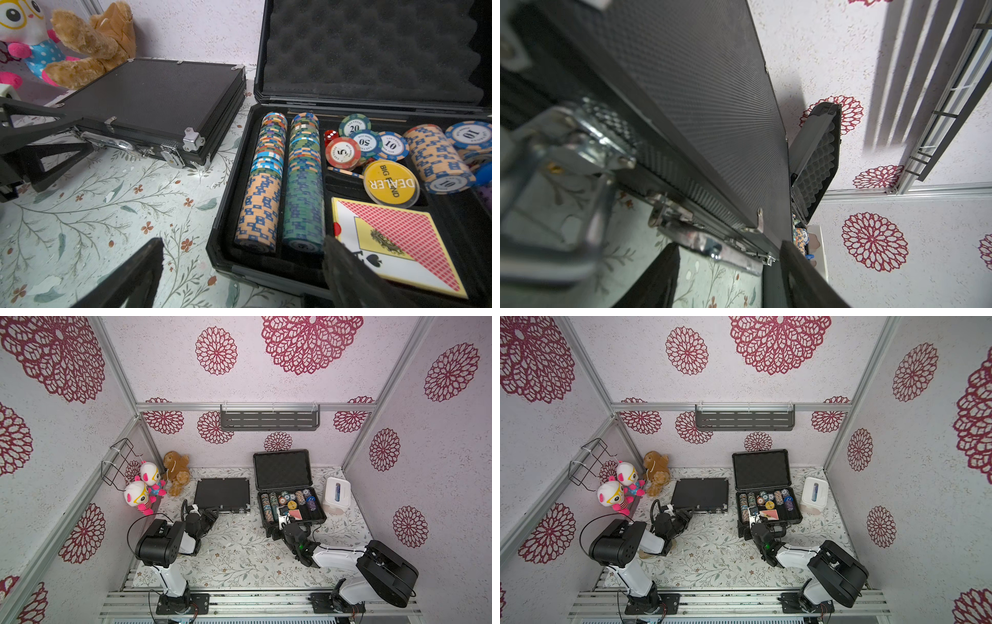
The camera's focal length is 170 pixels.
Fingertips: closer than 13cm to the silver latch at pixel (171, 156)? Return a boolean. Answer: false
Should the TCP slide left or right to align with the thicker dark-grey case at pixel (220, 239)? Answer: From what I can see, left.
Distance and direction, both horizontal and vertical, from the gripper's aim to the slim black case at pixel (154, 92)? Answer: Translate 16.1cm to the left and 3.7cm up.
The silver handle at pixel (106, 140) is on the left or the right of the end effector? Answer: Looks like left.
